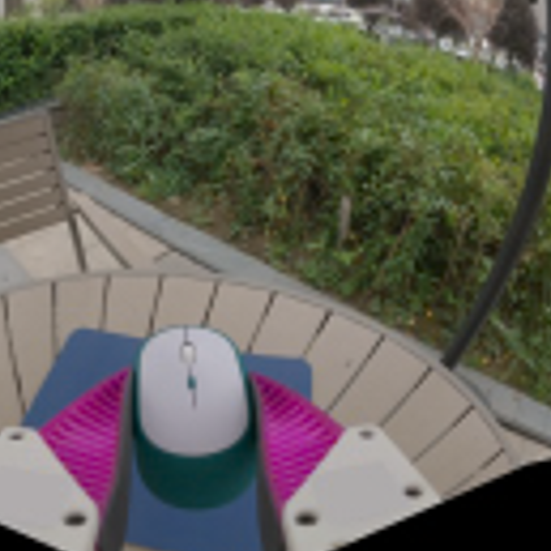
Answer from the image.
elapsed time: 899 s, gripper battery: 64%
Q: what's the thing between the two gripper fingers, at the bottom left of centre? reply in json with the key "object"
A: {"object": "computer mouse"}
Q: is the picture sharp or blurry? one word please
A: blurry
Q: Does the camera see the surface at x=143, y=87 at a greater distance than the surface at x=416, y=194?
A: Yes
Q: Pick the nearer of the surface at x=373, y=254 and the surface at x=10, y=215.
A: The surface at x=10, y=215
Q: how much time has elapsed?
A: 899 seconds
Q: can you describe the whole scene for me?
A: a gripper with pink ribbed fingers is around a white and dark green computer mouse on a round slatted outdoor table, with a blue mat underneath. a slatted seat is off to the left, and green bushes fill most of the background. some blurry shapes and trees show along the top edge.
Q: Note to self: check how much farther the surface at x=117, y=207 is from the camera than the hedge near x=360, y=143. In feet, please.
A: 1.5 ft
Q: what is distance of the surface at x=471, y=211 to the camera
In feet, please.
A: 3.8 ft
